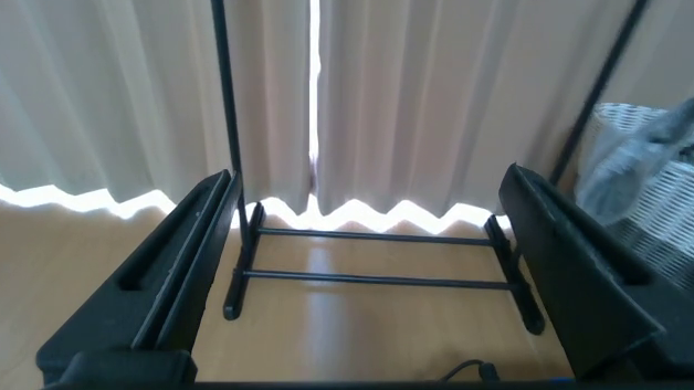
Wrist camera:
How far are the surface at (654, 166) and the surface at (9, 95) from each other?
1408 mm.
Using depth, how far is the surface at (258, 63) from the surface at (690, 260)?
966 mm.
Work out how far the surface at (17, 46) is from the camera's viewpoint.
820 mm.
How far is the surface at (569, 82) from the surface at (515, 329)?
618 mm.
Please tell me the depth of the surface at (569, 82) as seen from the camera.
877 mm.
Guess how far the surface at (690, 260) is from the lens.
647 mm.
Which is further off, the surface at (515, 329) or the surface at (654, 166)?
The surface at (515, 329).
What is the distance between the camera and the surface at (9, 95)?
888 mm.
